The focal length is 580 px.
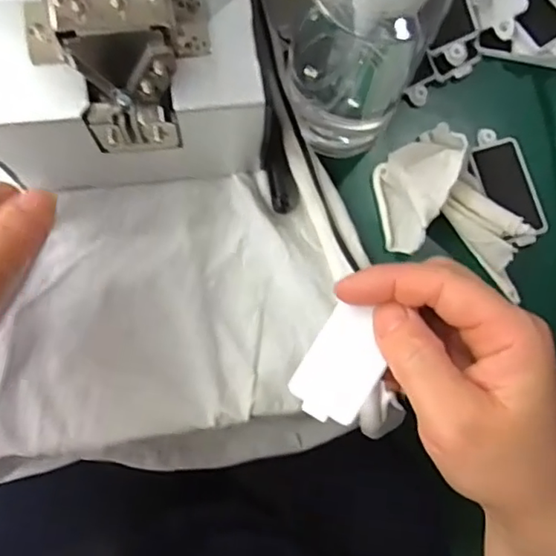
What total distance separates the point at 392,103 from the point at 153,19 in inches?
4.95

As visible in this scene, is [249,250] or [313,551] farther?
[313,551]

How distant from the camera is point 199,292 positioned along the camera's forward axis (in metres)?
0.326

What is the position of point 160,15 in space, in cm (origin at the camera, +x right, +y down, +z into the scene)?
(-4.5, -10.2, 24.8)

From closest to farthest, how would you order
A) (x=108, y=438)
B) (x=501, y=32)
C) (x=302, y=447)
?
1. (x=108, y=438)
2. (x=501, y=32)
3. (x=302, y=447)

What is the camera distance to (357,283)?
0.790 ft

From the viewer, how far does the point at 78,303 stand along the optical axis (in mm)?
322

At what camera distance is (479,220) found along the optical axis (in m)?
0.327

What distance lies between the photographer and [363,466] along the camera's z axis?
0.406 meters

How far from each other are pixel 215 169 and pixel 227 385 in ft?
0.394

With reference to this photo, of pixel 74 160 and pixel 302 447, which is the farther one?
pixel 302 447

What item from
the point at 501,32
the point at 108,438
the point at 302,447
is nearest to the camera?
the point at 108,438

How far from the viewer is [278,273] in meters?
0.331

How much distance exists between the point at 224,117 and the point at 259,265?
3.20 inches

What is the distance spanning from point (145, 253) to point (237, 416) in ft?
0.335

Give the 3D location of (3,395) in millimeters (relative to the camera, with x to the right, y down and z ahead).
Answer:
(-139, 61, 307)

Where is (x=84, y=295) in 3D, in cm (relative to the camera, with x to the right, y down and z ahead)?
(-10.2, 1.0, 32.3)

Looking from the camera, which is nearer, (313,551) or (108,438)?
(108,438)

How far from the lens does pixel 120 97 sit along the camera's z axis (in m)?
0.268

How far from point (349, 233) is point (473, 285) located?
110 millimetres

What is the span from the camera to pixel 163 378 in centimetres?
31.8

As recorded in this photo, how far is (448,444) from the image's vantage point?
0.215 meters

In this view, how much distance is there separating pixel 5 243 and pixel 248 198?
0.145 metres
